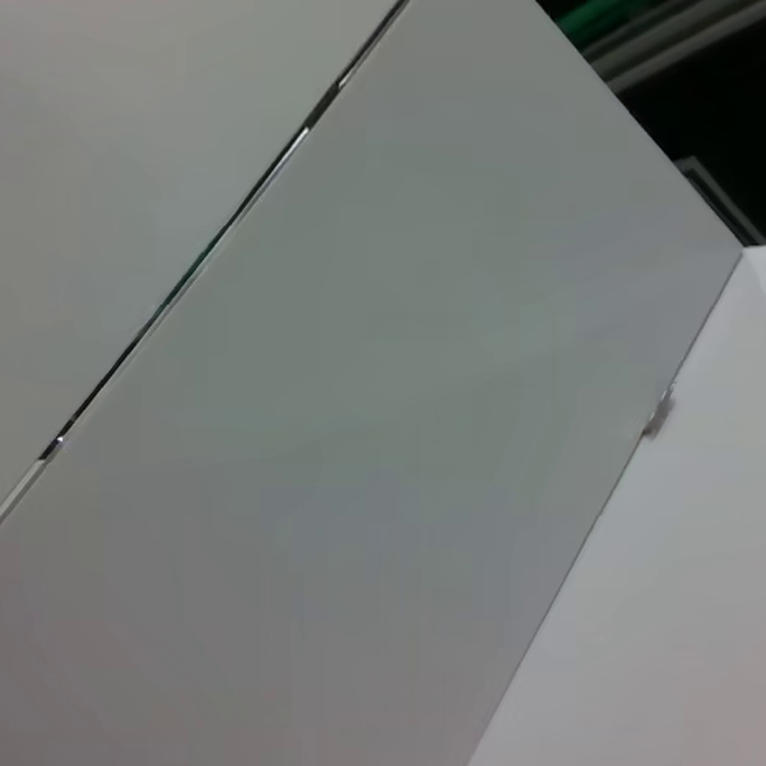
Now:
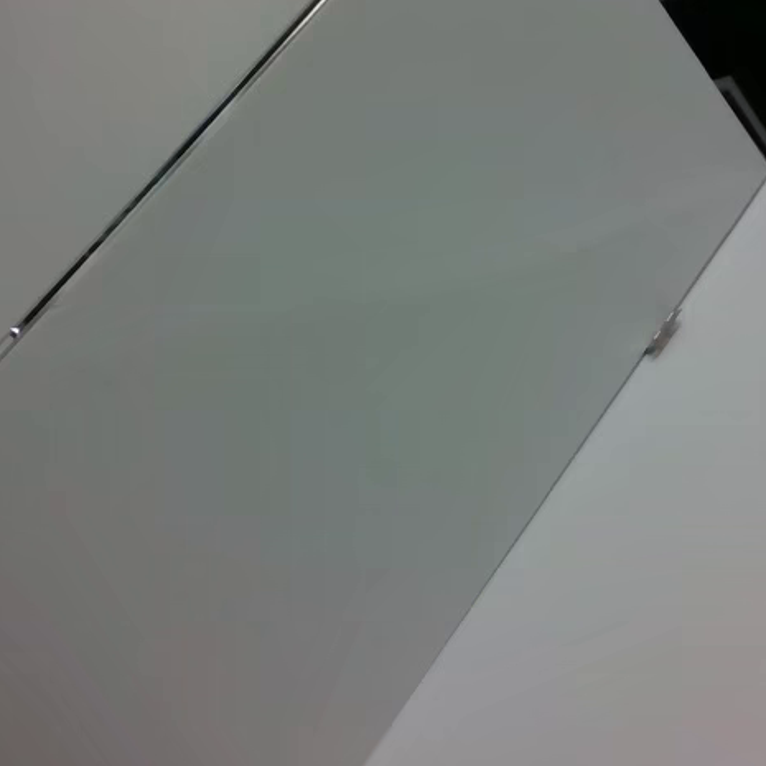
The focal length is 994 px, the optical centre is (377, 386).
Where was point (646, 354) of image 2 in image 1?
[644, 435]
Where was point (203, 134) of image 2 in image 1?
[202, 264]
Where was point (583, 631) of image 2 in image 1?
[614, 719]
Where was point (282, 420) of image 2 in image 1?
[297, 531]
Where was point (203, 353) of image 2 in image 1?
[216, 472]
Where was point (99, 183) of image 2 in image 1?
[107, 319]
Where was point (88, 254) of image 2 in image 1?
[100, 387]
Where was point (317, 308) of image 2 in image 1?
[322, 419]
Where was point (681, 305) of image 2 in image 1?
[672, 384]
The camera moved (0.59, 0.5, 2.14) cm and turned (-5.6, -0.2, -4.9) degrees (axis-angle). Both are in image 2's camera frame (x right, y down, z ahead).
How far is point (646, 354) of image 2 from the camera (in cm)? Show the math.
In image 1: (644, 435)
Lens distortion: small
With the camera's turn undone = (644, 435) rotated by (5.6, 0.2, 4.9) degrees = (646, 361)
Shift in y = 361 - 354 = 7 px, too small to triangulate
Depth by eye: about 91.4 cm
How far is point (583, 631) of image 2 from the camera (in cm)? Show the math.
In image 1: (614, 719)
Lens distortion: small
With the camera's turn undone = (614, 719) rotated by (5.6, 0.2, 4.9) degrees = (587, 633)
Shift in x = 587 - 583 = 4 px, too small to triangulate
Depth by eye: about 70.1 cm
